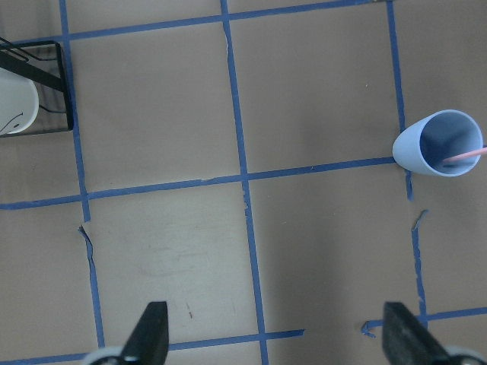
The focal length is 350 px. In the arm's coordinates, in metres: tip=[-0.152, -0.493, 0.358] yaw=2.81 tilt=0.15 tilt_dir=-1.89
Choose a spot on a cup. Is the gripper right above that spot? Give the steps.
Cup: at (449, 133)
Where the gripper would land: (256, 231)
Offset right in the picture ≈ 0.254 m
Offset up in the picture ≈ 0.132 m
Picture right, in the arm's axes = (cos(yaw), sin(yaw)) = (cos(2.81), sin(2.81)) = (-0.946, 0.326)
Picture up, in the arm's axes = (-sin(yaw), cos(yaw)) = (-0.326, -0.946)
Move = offset right · picture right + offset up · picture up = 0.254 · (-0.946, 0.326) + 0.132 · (-0.326, -0.946) = (-0.283, -0.042) m
Goal = tip + move = (-0.152, -0.493) + (-0.283, -0.042) = (-0.435, -0.535) m
Length of the move = √((-0.283)² + (-0.042)²) = 0.286 m
Lined up (within 0.02 m)? 0.286 ≥ 0.02, so no
